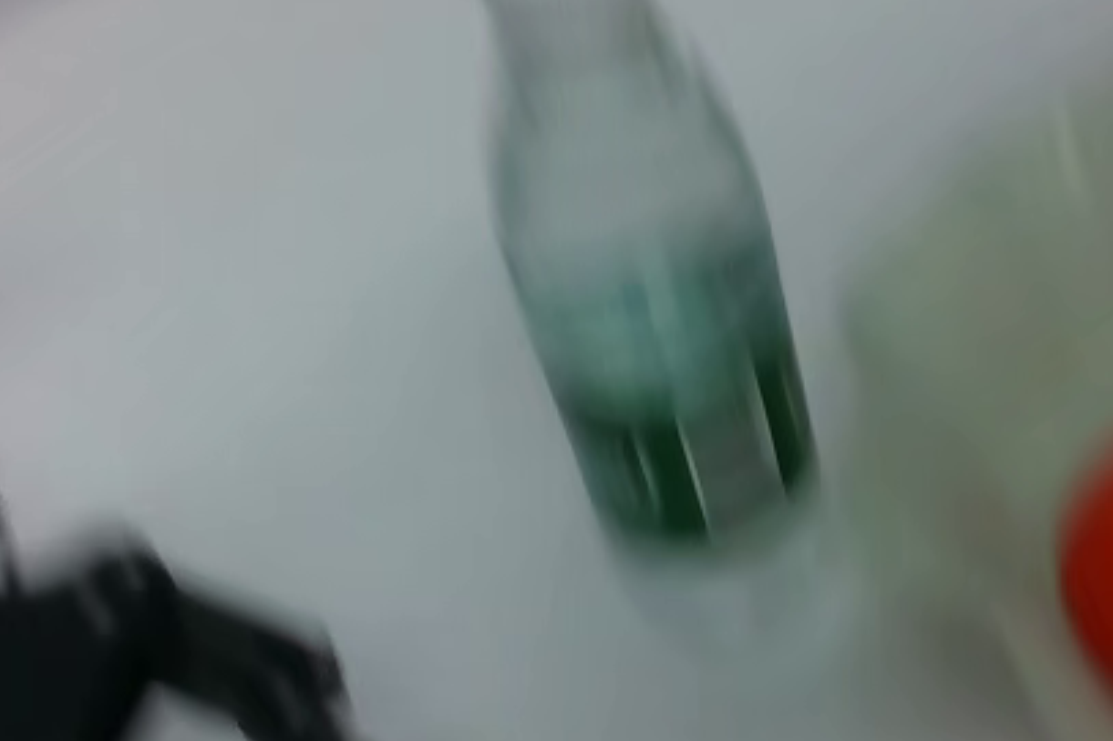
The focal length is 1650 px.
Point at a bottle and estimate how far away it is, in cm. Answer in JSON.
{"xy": [657, 321], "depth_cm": 35.4}
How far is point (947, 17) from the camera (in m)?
0.606
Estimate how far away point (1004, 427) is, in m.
0.434
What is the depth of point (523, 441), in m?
0.503
